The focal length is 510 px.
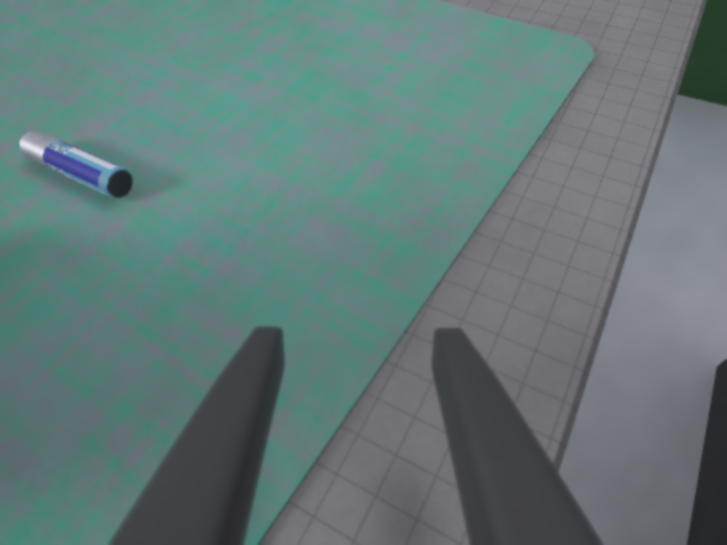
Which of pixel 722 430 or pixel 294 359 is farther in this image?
pixel 722 430

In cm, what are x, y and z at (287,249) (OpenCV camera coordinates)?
(-2.3, -0.7, 15.7)

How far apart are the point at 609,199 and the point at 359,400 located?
104 millimetres

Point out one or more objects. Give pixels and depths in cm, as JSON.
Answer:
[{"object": "battery", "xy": [77, 163], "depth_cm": 17.0}]

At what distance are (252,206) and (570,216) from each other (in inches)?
4.03

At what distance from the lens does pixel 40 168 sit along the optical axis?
18.4 centimetres

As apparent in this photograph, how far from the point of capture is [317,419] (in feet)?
0.412

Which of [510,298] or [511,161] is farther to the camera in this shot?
[511,161]

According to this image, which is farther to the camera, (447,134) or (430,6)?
(430,6)

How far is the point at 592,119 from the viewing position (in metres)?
0.187

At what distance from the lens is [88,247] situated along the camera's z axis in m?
0.161

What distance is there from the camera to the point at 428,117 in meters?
0.190

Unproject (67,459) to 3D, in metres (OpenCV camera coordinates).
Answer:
(-0.071, 0.045, 0.123)

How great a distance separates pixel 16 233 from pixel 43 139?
3.5 cm

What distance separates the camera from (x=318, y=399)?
129mm

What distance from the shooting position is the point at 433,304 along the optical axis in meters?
0.145

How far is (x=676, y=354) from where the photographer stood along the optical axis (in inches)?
36.77

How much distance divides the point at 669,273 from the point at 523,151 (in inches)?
40.53
